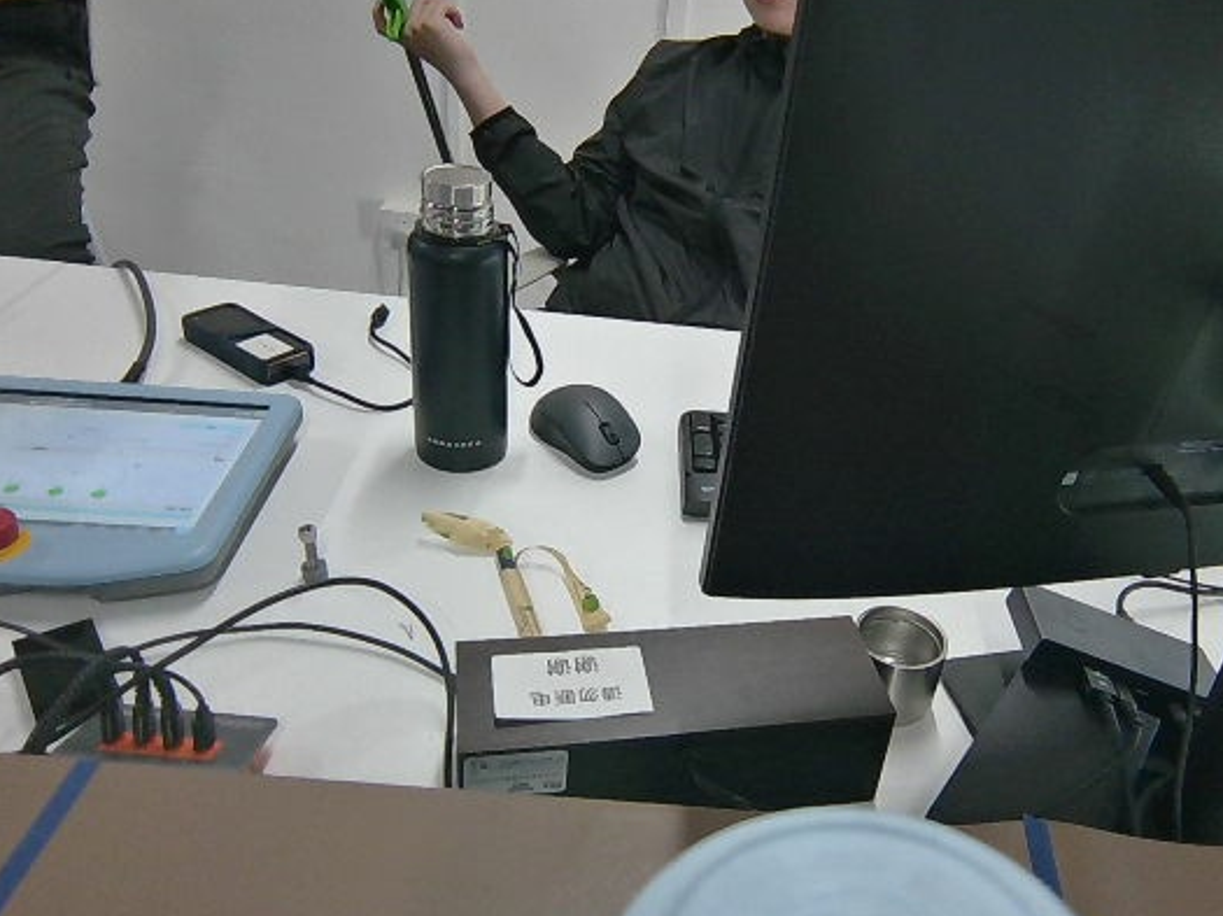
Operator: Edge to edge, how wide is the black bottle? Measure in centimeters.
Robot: 6.7 cm.
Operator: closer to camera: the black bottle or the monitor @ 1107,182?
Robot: The monitor.
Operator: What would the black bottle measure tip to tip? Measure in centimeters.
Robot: 22.7 cm.
